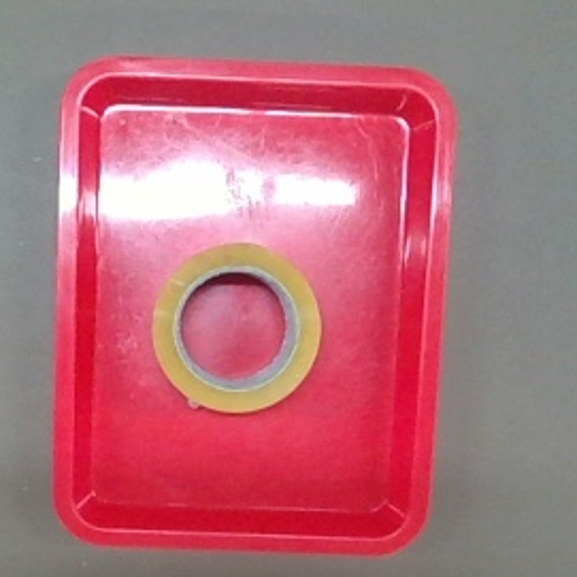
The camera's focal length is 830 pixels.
[request] Does a 3.1 inches opening suffice to grasp the tape at [254, 392] across its width?
[reply] no
[request] need width of the plain red tray at [314, 162]
[reply] about 10.4 inches
